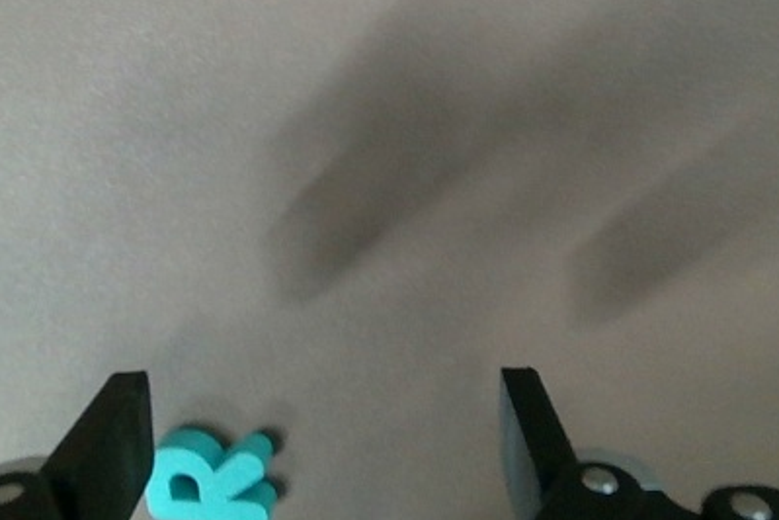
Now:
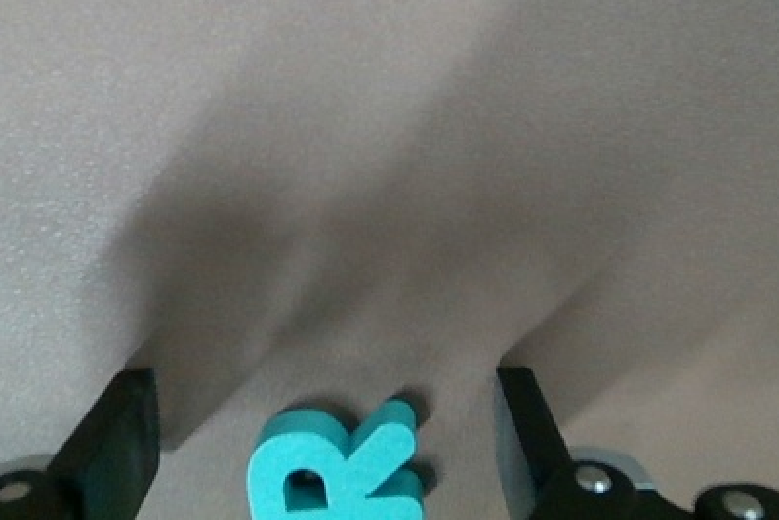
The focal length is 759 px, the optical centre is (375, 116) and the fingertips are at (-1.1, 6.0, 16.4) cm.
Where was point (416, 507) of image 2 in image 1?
[263, 511]
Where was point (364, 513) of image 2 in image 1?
[225, 509]
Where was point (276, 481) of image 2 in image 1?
[164, 479]
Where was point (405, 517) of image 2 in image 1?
[254, 516]
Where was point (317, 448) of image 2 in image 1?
[193, 461]
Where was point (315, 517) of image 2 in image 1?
[191, 506]
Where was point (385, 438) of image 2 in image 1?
[242, 463]
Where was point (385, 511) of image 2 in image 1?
[240, 510]
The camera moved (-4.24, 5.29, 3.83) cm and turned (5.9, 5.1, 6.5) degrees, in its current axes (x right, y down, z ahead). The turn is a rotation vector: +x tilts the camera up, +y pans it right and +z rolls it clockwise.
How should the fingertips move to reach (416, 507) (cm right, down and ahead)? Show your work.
Match in image 1: (263, 511)
Lens distortion: small
With the camera's turn undone = (263, 511) rotated by (-5.9, -5.1, -6.5) degrees = (238, 639)
Shift in x = 238 - 416 = -178 px
Pixels from centre = 238 - 375 = -137 px
Depth = (focal length × move right - pixels from centre × move ahead) / shift = (759 × (-4.24) - (-137) × 3.83) / (-178) = (-3218.16 - (-524.71)) / (-178) = -2693.45 / (-178) = 15.1 cm
Right of the camera = (x - centre x) × depth / focal length = (416 - 375) × 15.1 / 759 = 0.8 cm
Down from the camera = (y - centre y) × depth / focal length = (507 - 116) × 15.1 / 759 = 7.8 cm
From the fingertips = (right, down, depth) - fingertips = (0.8, 7.8, 15.1) - (-1.1, 6.0, 16.4) = (1.9, 1.8, -1.3) cm
Between the fingers? maybe
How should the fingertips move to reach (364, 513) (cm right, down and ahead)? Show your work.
Match in image 1: (225, 509)
Lens distortion: small
With the camera's turn undone = (225, 509) rotated by (-5.9, -5.1, -6.5) degrees = (196, 644)
Shift in x = 196 - 364 = -168 px
Pixels from centre = 196 - 375 = -179 px
Depth = (focal length × move right - pixels from centre × move ahead) / shift = (759 × (-4.24) - (-179) × 3.83) / (-168) = (-3218.16 - (-685.57)) / (-168) = -2532.59 / (-168) = 15.1 cm
Right of the camera = (x - centre x) × depth / focal length = (364 - 375) × 15.1 / 759 = -0.2 cm
Down from the camera = (y - centre y) × depth / focal length = (513 - 116) × 15.1 / 759 = 7.9 cm
From the fingertips = (right, down, depth) - fingertips = (-0.2, 7.9, 15.1) - (-1.1, 6.0, 16.4) = (0.9, 1.9, -1.3) cm
Between the fingers? no
